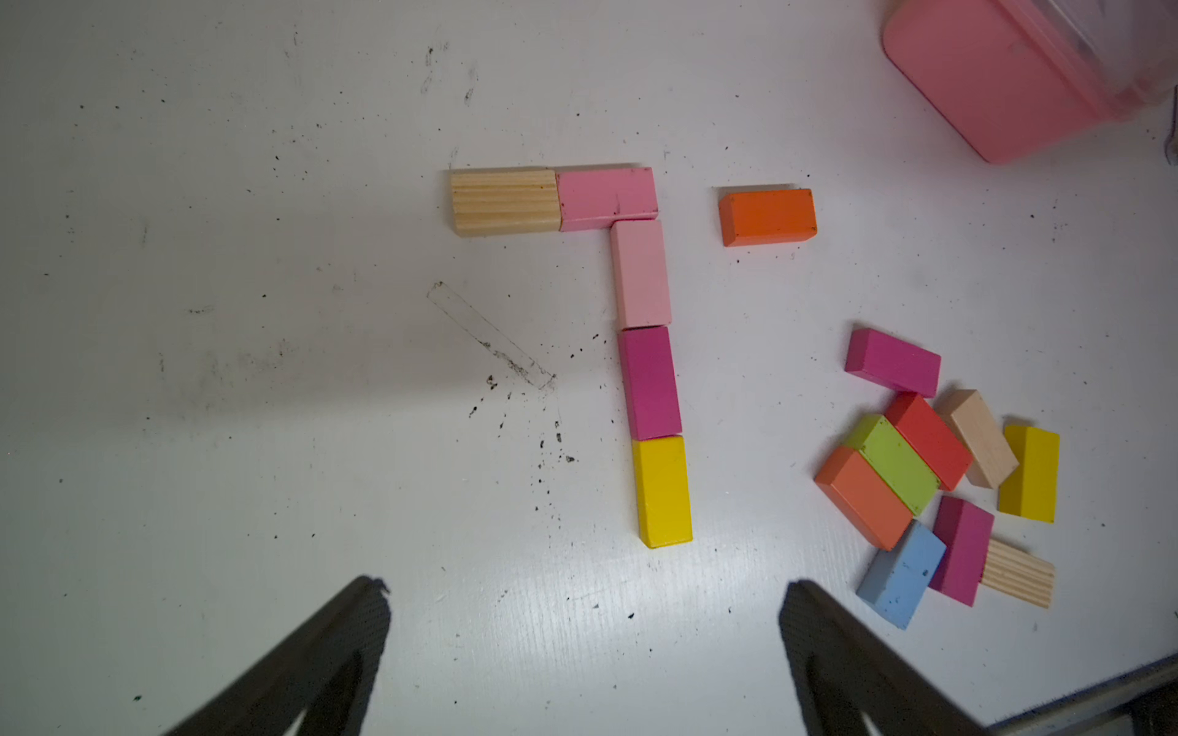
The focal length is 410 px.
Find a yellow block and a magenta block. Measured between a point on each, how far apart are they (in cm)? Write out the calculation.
Yellow block: at (660, 456), depth ≈ 24.0 cm
Magenta block: at (889, 361), depth ≈ 27.2 cm
Offset in the image plane ≈ 16.7 cm
Depth offset = 27.2 - 24.0 = 3.2 cm
Straight-line distance = √(offset in the image plane² + depth offset²) = √(16.7² + 3.2²) = 17.0 cm
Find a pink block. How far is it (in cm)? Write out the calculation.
Location: (603, 195)
Edges: (559, 201), (655, 194)
Span in the image = √((655 - 559)² + (201 - 194)²) = 96 px
Real span ≈ 5.9 cm
Depth = focal length × real span / span in the image = 410 × 5.9 / 96 = 25.2 cm
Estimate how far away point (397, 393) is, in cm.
22.9
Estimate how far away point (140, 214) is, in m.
0.213
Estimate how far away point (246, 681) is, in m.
0.064
